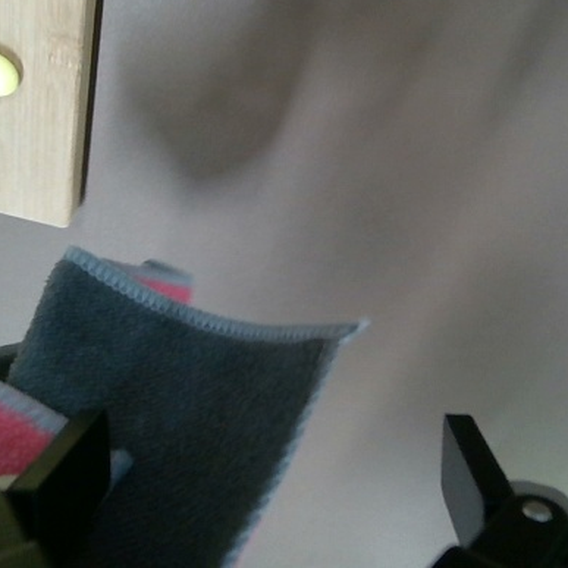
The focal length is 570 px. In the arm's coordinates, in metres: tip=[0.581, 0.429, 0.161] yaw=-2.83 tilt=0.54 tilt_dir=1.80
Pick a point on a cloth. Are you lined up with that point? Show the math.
Cloth: at (207, 395)
Spot straight below the gripper: (280, 424)
Offset right in the picture ≈ -0.019 m
Offset up in the picture ≈ 0.013 m
Picture right, in the arm's axes = (cos(yaw), sin(yaw)) = (cos(-2.83), sin(-2.83)) = (-0.952, -0.307)
Picture up, in the arm's axes = (-sin(yaw), cos(yaw)) = (0.307, -0.952)
Move = offset right * picture right + offset up * picture up = -0.019 * (-0.952, -0.307) + 0.013 * (0.307, -0.952) = (0.022, -0.007) m
Goal = tip + move = (0.581, 0.429) + (0.022, -0.007) = (0.603, 0.422) m
Length of the move = sqrt(0.022^2 + (-0.007)^2) = 0.023 m
Lined up (within 0.02 m)? 0.023 >= 0.02, so no
